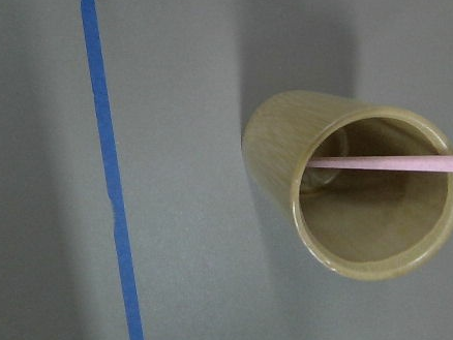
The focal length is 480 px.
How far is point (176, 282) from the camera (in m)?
0.350
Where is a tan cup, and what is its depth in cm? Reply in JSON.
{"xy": [370, 225], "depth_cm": 26.3}
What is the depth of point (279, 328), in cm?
36.1
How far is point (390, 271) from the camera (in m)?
0.226
